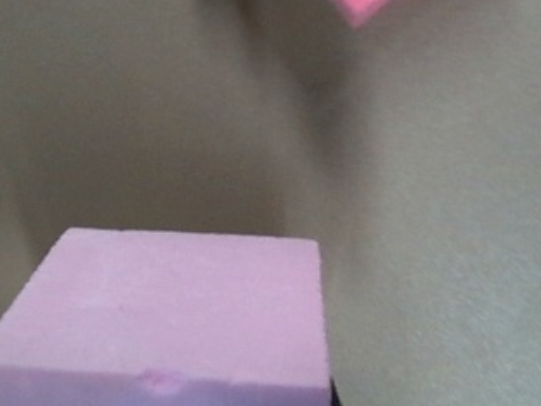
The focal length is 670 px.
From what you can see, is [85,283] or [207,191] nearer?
[85,283]

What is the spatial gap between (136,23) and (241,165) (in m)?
0.050

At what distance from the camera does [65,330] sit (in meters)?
0.124

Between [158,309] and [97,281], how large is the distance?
0.017m

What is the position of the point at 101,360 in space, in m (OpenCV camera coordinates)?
(-0.030, 0.027, 0.117)

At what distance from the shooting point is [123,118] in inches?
7.53

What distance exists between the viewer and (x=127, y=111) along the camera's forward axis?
0.626 feet

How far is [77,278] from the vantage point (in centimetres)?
14.1

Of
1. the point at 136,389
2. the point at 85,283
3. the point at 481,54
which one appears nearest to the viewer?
the point at 136,389

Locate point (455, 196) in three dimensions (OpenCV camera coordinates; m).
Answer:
(0.050, -0.002, 0.187)

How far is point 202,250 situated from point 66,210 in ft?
0.207

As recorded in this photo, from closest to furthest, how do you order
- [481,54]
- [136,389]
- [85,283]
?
[136,389] < [85,283] < [481,54]

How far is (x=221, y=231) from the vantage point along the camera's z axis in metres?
0.195

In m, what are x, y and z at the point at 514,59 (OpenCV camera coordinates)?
(0.063, -0.038, 0.179)

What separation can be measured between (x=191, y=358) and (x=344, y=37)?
10.1 centimetres

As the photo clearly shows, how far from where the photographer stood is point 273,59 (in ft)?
0.605

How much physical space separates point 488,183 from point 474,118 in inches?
0.70

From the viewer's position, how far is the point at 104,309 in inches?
5.16

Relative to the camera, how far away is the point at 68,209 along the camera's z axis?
0.198 metres

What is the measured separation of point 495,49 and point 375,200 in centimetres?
5.1

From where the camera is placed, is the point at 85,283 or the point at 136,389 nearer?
the point at 136,389

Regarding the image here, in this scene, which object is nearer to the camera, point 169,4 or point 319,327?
point 319,327

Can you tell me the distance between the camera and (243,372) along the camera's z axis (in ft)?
0.381
